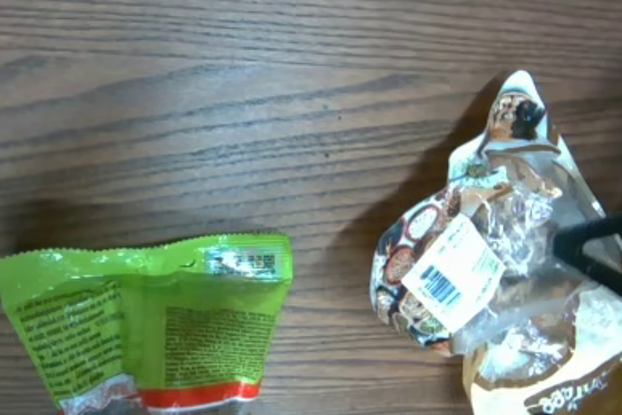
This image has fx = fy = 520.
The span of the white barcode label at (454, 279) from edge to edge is 4 centimetres.
